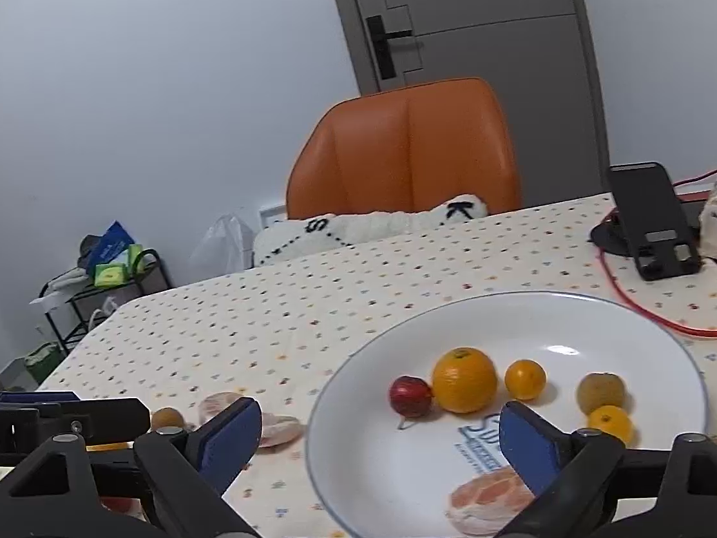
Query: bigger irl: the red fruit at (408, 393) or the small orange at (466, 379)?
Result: the small orange
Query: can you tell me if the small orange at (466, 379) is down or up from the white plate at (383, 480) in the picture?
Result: up
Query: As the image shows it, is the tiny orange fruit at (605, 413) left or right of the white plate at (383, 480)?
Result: right
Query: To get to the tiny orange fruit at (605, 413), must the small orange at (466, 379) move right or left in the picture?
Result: right
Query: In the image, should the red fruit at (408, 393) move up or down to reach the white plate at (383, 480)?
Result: down
